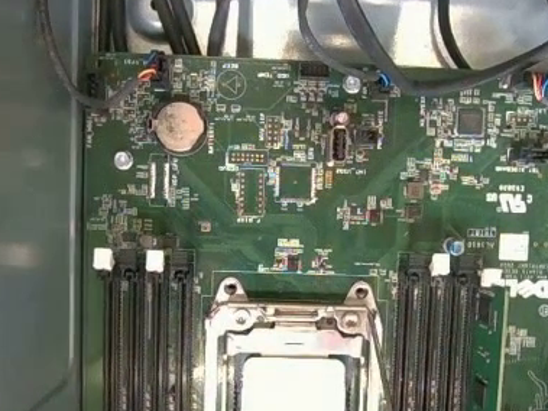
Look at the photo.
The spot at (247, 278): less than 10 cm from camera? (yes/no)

No.

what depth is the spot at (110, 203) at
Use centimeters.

Approximately 24.8 cm.

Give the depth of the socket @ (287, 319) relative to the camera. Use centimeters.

Approximately 24.2 cm.

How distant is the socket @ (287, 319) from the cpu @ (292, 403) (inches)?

Approximately 1.4 in.

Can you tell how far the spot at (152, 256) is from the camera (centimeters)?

Approximately 22.8 cm.

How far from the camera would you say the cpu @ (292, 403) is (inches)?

Approximately 9.4 in.

